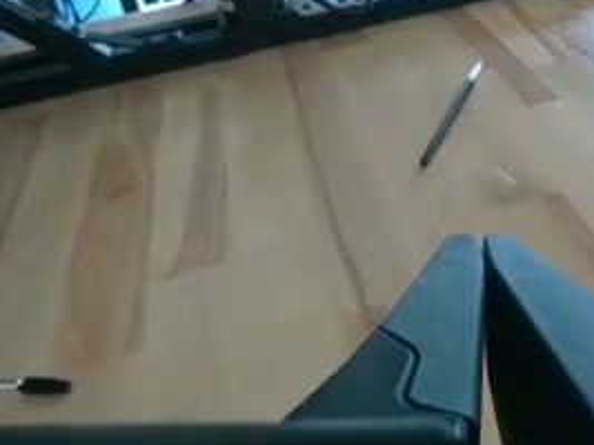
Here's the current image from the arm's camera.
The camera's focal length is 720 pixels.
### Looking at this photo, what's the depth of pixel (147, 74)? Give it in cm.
63.1 cm

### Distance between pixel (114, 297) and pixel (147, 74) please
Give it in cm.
29.0 cm

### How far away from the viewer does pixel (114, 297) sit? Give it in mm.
393 mm

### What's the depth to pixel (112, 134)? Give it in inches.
21.7 in

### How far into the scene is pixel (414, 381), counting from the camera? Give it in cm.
6.5 cm

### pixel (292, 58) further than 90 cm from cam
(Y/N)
N

